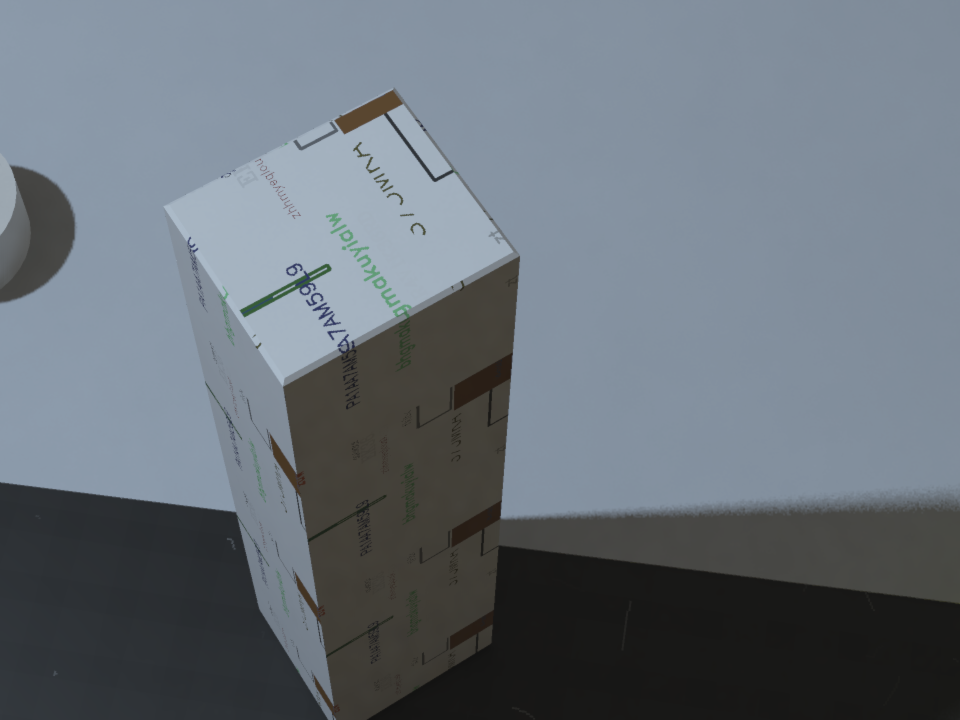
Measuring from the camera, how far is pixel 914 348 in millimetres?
530

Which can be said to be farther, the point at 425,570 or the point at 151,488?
the point at 151,488

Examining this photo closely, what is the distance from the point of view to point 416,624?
1.449ft

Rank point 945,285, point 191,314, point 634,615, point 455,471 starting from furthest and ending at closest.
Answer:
point 945,285 > point 634,615 > point 455,471 > point 191,314

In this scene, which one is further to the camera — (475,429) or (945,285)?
(945,285)

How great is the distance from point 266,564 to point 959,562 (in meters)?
0.183

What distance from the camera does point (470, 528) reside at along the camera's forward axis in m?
0.410

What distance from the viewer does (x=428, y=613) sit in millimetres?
440

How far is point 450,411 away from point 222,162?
221 mm

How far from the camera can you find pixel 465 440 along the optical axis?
0.368 meters

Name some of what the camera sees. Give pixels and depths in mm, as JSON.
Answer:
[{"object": "box", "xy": [358, 395], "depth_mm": 324}]

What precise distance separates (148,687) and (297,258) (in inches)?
7.94

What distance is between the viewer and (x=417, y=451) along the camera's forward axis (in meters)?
0.359

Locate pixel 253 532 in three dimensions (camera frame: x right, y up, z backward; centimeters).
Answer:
(-4.9, -3.8, -42.7)

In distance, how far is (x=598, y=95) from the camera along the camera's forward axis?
1.855 ft

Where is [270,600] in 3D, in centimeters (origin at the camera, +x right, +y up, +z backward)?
(-4.9, -5.7, -46.2)

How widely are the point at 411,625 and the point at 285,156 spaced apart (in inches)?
5.91

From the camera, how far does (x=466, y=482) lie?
38.7 cm
